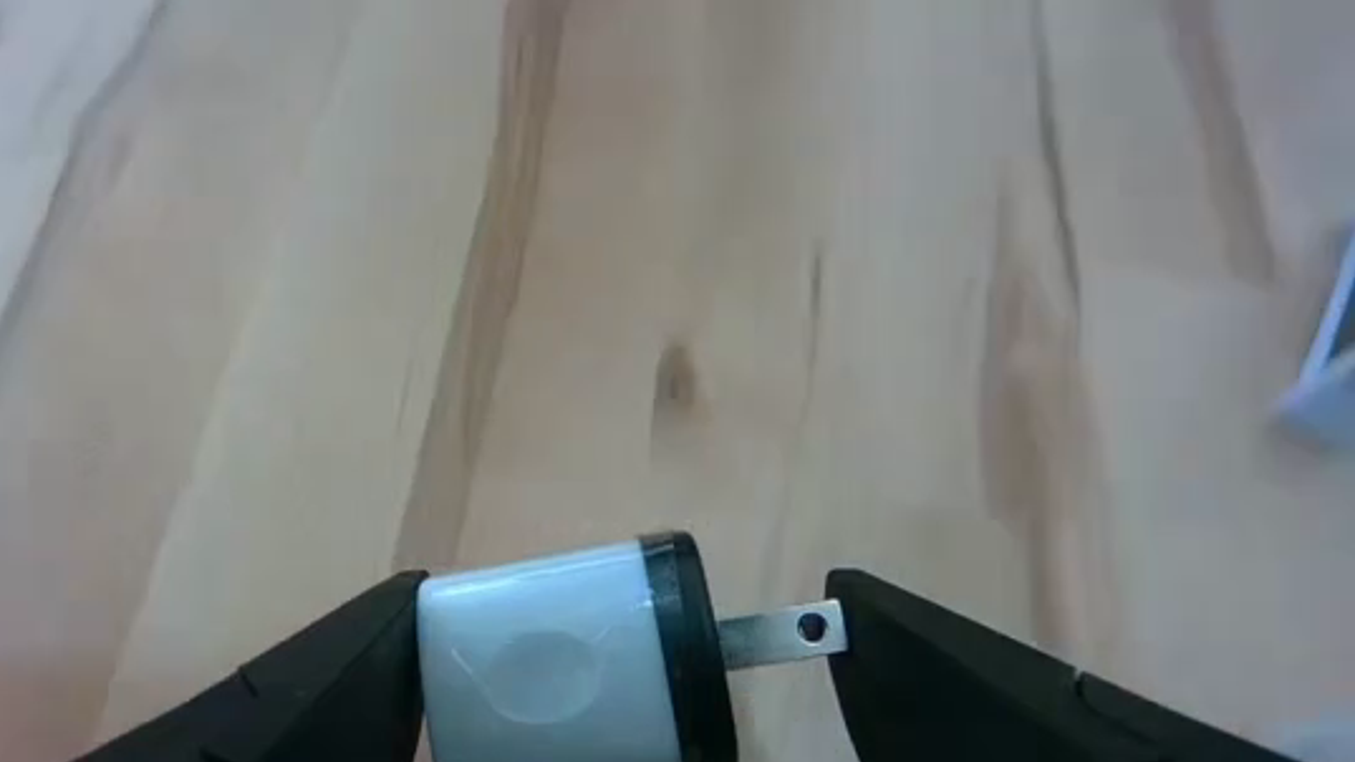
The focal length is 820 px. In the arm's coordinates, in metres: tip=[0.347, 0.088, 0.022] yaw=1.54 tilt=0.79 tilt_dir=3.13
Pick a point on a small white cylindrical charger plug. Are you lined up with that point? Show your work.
Small white cylindrical charger plug: pixel (558, 669)
Where the gripper would land if lowered straight down: (635, 599)
Error right in the picture ≈ -0.010 m
Error up in the picture ≈ -0.012 m
Picture right, in the arm's axes = (cos(yaw), sin(yaw)) = (cos(1.54), sin(1.54)) = (0.031, 1.000)
Picture up, in the arm's axes = (-sin(yaw), cos(yaw)) = (-1.000, 0.031)
Move = error right × picture right + error up × picture up = -0.010 × (0.031, 1.000) + (-0.012) × (-1.000, 0.031) = (0.012, -0.010) m
Target = tip + move = (0.347, 0.088) + (0.012, -0.010) = (0.359, 0.078) m
Length of the move = √(0.012² + (-0.010)²) = 0.016 m
Lined up (within 0.02 m)? 0.016 < 0.02, so yes
